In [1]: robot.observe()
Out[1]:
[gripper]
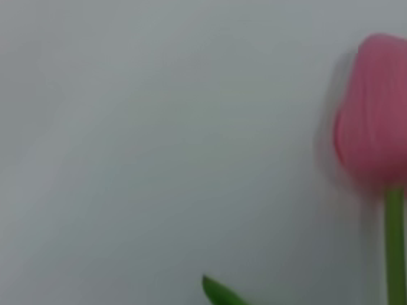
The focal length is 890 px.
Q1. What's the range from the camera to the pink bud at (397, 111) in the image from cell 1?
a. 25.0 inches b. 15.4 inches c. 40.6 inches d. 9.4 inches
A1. d

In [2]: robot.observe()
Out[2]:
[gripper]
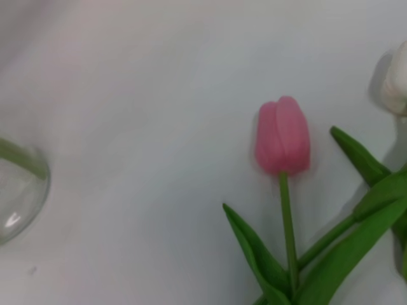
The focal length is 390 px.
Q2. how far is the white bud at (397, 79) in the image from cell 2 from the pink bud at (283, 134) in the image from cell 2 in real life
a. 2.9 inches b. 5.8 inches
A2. a

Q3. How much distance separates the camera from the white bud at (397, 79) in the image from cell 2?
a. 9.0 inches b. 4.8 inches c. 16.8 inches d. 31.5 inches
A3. a

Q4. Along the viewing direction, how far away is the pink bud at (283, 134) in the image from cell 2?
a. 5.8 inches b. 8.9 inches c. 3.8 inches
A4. b

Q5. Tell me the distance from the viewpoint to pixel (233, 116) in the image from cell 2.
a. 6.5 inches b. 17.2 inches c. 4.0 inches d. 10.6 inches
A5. d

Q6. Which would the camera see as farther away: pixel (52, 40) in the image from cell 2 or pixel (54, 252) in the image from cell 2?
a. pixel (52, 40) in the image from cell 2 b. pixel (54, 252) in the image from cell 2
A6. a

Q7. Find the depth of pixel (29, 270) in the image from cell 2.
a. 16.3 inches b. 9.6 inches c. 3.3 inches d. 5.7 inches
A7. b

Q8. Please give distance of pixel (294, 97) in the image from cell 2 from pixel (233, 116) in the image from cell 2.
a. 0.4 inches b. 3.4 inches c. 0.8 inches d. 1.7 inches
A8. d

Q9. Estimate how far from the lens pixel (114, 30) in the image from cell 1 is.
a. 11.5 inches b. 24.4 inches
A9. a

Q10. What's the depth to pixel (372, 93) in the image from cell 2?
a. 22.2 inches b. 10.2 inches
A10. b

